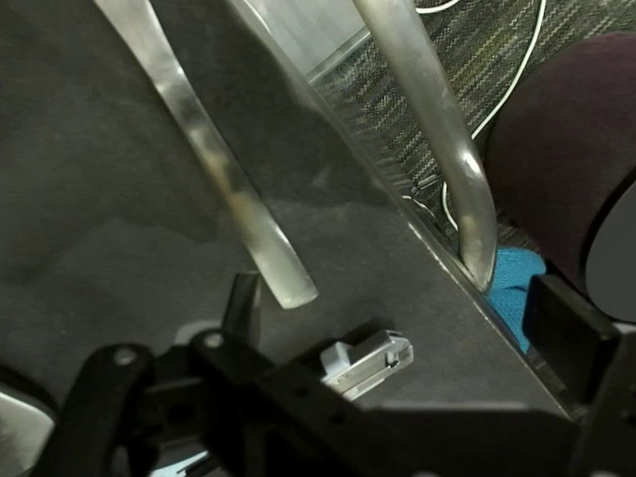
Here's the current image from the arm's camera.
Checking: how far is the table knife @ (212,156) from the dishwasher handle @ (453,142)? 16.1 cm
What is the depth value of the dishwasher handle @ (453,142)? 28.0 cm
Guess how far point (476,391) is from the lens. 29.3 cm
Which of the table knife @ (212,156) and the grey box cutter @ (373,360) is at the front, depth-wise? the table knife
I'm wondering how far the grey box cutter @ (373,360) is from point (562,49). 119.7 cm
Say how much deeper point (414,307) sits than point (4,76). 9.5 cm
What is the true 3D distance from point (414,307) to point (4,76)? 18.9 cm
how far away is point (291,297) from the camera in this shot 21.5 cm
